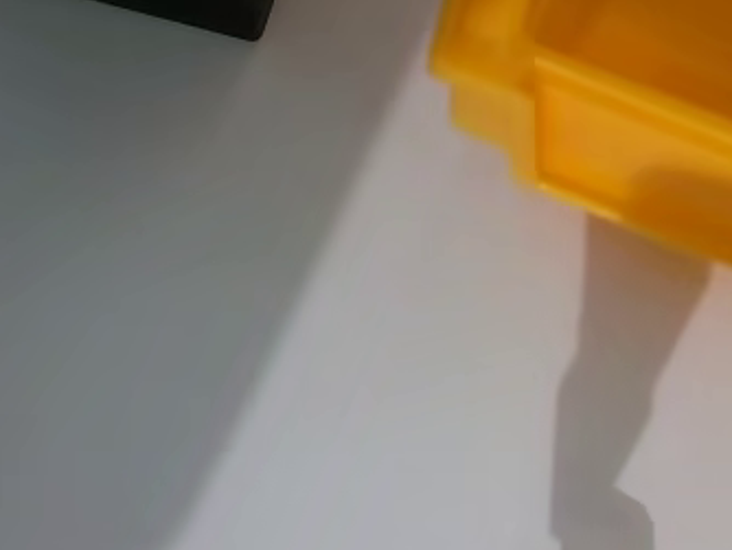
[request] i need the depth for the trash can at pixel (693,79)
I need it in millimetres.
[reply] It's roughly 256 millimetres from the lens.
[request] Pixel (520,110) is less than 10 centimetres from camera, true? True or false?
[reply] false
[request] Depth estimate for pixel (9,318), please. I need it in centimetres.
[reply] Roughly 25.2 centimetres.
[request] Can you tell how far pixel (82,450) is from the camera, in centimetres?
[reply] It's about 24.4 centimetres away.
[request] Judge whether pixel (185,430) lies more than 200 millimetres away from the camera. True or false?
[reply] true
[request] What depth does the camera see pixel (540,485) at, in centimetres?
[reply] Pixel (540,485) sits about 23.9 centimetres away.
